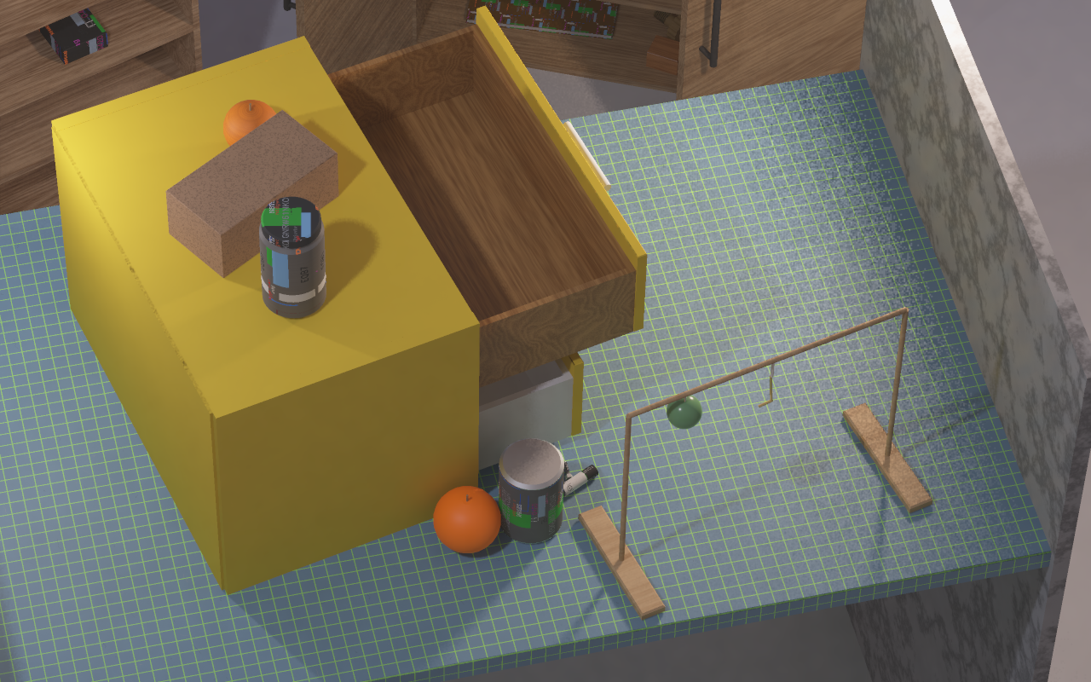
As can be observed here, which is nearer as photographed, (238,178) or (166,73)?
(238,178)

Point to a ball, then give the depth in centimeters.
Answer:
(684, 413), 482.4 centimeters

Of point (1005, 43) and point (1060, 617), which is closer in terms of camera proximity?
point (1060, 617)

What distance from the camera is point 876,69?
5.440 metres

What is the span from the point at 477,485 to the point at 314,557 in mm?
206

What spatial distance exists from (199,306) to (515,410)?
0.415 metres

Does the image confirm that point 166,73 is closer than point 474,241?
No

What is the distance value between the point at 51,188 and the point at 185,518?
4.826ft

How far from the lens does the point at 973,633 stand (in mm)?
5454

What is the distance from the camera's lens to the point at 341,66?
651.9 centimetres

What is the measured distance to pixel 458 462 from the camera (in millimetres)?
4991

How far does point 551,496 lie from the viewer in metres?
4.967

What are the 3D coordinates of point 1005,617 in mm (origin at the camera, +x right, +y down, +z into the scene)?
(556, 334, 5290)

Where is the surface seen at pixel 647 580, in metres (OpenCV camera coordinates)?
(0.116, 0.273, 4.984)

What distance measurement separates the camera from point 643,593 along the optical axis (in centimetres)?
497.2

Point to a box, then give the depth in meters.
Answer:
[245,187], 4.837 meters

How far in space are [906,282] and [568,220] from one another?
47.1cm

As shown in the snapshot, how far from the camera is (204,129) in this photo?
4990mm

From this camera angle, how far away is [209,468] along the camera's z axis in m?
4.824
